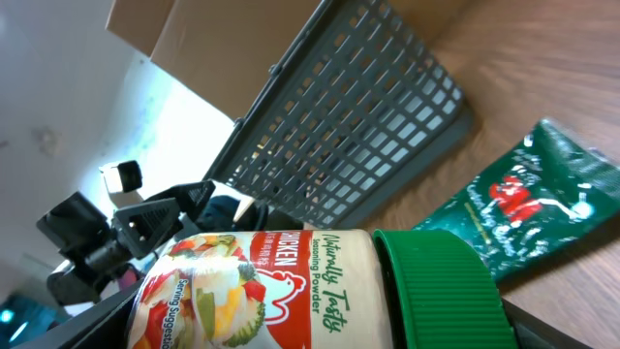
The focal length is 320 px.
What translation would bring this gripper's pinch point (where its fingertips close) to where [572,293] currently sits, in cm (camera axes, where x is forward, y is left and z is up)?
(14.4, -20.3, -5.7)

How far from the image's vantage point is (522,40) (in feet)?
1.544

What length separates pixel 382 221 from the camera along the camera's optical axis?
0.511m

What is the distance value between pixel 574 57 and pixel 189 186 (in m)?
0.534

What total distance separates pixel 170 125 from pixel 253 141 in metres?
1.828

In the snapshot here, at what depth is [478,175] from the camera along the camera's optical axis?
0.364 m

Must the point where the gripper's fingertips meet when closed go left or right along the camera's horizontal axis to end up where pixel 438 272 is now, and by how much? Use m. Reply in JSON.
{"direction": "right", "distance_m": 0.032}

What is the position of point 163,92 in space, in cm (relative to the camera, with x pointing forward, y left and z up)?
(196.8, 90.5, 50.8)

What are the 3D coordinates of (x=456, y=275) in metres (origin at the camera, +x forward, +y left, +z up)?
(0.076, -0.036, -0.025)

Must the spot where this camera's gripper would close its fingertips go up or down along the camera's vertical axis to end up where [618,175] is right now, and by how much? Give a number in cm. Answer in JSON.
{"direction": "up", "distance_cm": 3.3}

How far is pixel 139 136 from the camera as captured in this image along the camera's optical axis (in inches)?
83.86

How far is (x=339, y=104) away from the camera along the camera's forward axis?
437mm

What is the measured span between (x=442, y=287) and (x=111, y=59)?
227.8 cm

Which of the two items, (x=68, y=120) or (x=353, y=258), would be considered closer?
(x=353, y=258)

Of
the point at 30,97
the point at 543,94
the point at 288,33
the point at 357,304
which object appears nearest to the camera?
the point at 357,304

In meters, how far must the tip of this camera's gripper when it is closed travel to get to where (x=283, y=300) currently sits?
0.023

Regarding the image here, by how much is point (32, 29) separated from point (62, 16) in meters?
0.219

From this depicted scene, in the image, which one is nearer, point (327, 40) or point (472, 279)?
point (472, 279)

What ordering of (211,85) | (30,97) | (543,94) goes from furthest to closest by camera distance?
(30,97)
(211,85)
(543,94)

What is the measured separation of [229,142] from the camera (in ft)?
1.557

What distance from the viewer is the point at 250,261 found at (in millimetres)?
82

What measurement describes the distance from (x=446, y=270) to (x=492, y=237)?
0.272 metres

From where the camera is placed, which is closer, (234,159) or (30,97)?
(234,159)

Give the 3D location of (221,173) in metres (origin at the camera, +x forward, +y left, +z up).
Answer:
(0.510, 0.139, 0.001)

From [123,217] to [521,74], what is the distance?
551mm

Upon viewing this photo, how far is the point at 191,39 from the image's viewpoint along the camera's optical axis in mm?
847

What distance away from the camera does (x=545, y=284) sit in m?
0.257
